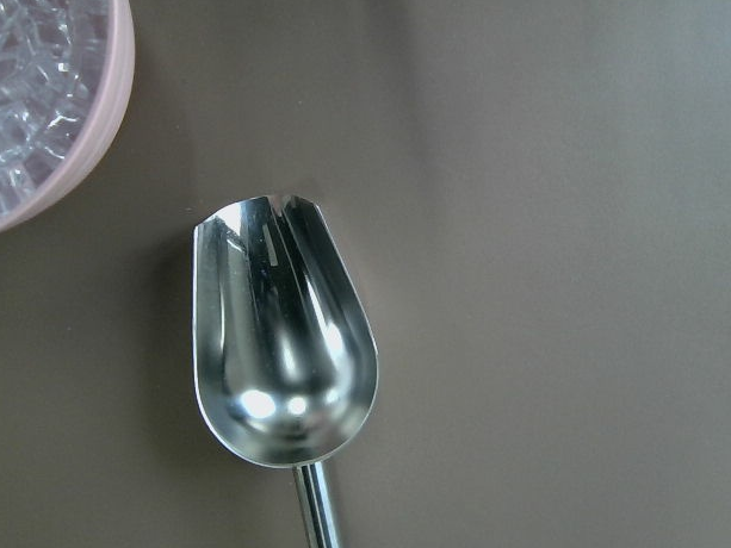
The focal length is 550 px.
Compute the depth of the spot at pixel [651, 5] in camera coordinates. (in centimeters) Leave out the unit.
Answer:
32.7
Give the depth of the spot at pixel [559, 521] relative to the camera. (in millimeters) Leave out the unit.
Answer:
352
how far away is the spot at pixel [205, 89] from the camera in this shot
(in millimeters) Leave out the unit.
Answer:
320
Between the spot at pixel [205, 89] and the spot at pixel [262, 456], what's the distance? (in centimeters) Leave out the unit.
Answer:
21.0
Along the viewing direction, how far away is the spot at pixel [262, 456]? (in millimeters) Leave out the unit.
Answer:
295
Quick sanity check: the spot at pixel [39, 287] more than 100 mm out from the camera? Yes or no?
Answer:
Yes.
